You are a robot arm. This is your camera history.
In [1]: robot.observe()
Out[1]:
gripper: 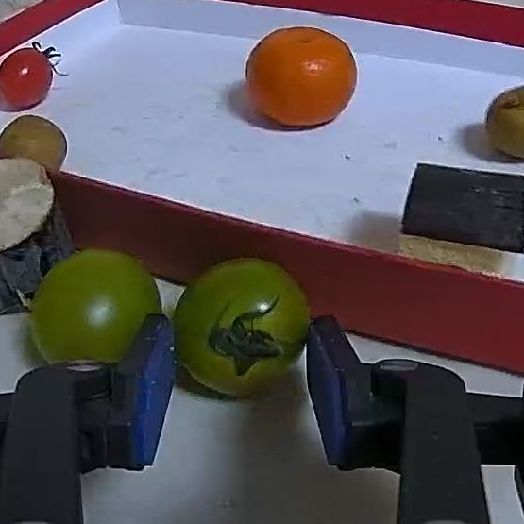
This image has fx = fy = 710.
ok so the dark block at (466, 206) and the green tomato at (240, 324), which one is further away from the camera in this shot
dark block

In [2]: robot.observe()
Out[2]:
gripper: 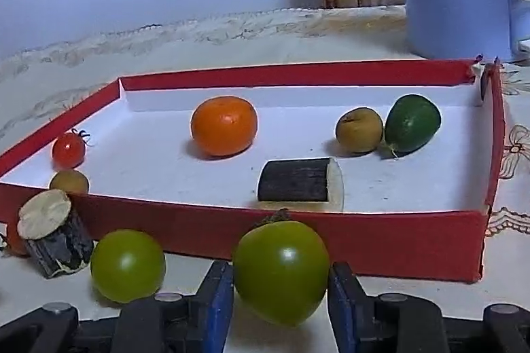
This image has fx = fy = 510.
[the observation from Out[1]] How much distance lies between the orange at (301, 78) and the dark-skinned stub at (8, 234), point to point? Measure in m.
0.132

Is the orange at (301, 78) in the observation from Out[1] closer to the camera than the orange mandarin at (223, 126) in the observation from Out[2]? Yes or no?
Yes

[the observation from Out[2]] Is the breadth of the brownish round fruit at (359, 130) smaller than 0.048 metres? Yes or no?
Yes

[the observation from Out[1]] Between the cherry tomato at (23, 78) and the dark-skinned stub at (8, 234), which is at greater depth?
cherry tomato

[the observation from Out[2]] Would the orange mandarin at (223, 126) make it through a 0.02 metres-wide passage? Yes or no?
No

